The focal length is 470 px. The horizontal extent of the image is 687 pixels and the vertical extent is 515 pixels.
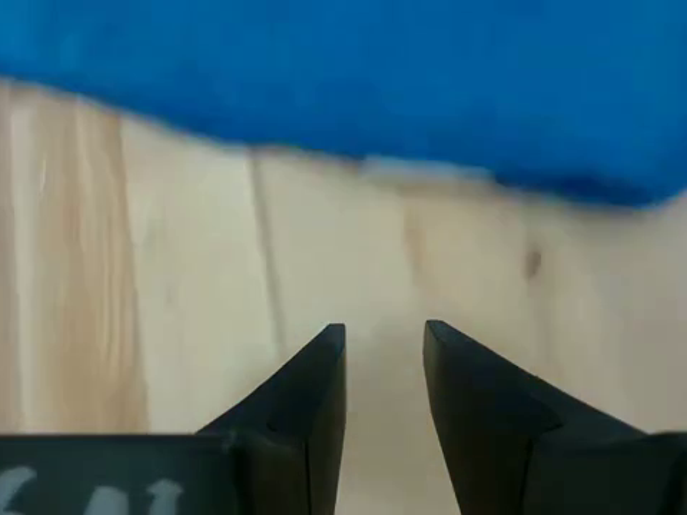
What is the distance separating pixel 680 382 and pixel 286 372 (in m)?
0.106

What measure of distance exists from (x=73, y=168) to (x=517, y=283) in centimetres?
14.9

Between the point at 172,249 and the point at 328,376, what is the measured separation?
0.091 meters

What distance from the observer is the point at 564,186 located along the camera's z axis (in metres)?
0.132

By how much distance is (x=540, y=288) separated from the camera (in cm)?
12.8

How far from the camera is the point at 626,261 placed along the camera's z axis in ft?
0.415

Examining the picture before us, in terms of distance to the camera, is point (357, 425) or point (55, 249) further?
point (55, 249)

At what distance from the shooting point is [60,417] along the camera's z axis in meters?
0.143

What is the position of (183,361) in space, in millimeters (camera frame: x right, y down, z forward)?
(-49, 32, 140)

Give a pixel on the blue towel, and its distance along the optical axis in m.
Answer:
[335, 86], 0.147 m

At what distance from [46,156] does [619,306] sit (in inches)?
7.43

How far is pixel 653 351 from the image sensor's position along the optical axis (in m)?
0.121

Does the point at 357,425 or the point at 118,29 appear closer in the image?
the point at 357,425

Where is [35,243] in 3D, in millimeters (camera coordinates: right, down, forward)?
(-105, -5, 155)

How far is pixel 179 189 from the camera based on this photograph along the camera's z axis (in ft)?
0.493

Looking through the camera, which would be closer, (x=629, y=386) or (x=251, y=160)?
(x=629, y=386)

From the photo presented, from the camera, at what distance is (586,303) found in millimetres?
126

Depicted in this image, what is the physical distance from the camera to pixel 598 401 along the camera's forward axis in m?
0.121
